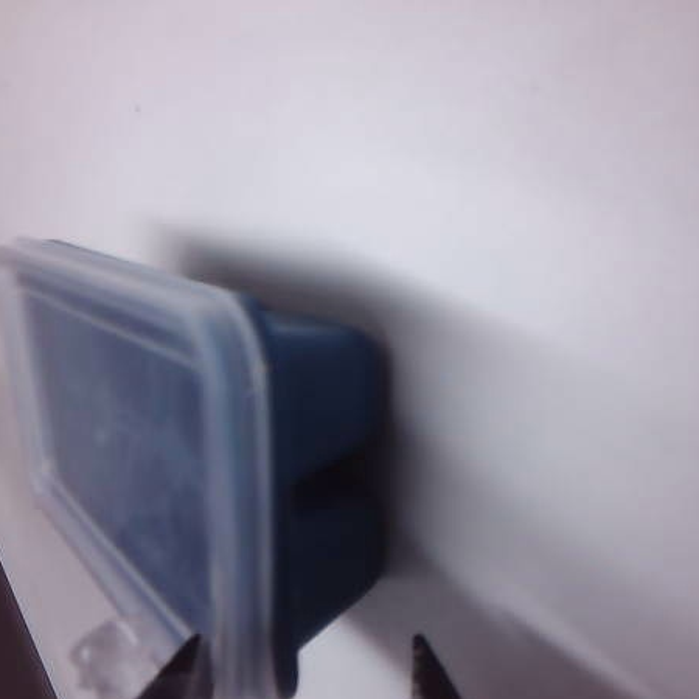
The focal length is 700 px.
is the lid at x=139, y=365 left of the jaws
Yes
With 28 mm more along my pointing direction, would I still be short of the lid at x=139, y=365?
Yes
